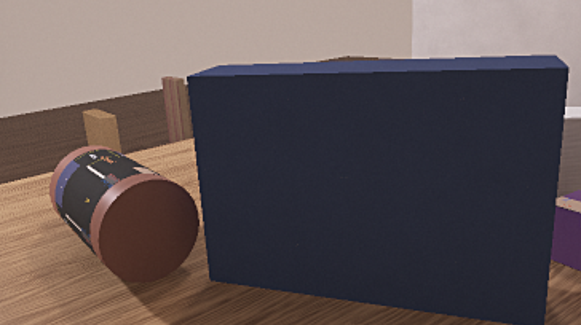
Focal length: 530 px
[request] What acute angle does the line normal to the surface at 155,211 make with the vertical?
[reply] ~90°
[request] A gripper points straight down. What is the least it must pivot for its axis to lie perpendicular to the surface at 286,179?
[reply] ~90°
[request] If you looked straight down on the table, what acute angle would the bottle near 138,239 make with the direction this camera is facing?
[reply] ~37°
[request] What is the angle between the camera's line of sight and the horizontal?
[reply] ~18°
